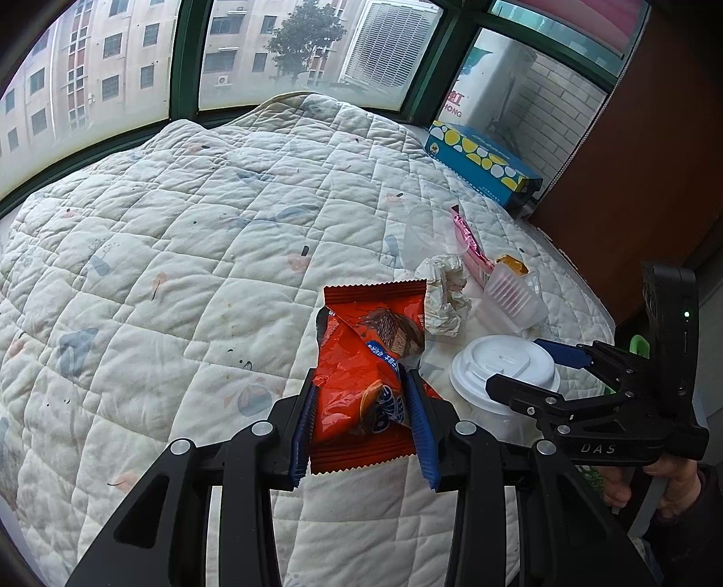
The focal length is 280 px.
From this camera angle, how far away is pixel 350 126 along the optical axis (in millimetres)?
457

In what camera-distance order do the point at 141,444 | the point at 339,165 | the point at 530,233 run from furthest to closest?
the point at 530,233
the point at 339,165
the point at 141,444

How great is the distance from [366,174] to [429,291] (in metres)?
0.251

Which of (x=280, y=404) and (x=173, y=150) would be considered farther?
(x=173, y=150)

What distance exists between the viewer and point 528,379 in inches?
6.62

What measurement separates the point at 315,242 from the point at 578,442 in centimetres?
26.1

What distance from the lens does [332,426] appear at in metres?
0.092

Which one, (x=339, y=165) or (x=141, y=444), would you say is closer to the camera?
(x=141, y=444)

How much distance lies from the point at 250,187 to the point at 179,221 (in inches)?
3.78

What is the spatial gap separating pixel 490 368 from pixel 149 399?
23.7 cm

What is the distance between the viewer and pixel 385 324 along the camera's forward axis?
13.6cm

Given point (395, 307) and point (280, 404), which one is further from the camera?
point (395, 307)

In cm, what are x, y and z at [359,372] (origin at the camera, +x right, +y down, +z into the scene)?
(0.0, 2.5, 10.5)

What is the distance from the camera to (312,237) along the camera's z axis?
0.867 ft

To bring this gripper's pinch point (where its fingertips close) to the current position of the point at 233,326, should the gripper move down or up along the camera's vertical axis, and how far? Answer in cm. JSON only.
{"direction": "up", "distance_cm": 2.1}

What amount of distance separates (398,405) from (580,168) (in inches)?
21.85

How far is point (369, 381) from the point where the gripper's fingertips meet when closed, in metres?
0.032

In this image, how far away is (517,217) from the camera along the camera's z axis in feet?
1.548

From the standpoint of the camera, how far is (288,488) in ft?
0.211

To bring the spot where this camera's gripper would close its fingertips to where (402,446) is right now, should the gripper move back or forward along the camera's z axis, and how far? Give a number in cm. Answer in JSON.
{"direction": "back", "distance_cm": 2.7}

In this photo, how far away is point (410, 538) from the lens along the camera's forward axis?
0.434ft

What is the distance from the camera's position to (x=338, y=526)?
0.130m

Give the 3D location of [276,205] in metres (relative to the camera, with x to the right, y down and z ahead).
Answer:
(-0.092, -0.111, 0.279)

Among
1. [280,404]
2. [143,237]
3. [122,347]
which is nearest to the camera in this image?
[280,404]

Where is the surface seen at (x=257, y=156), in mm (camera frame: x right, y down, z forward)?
(-144, -210, 329)

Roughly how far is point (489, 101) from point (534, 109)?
30.0 centimetres

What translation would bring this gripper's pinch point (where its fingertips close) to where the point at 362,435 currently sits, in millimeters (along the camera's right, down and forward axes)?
(1, 14, -33)
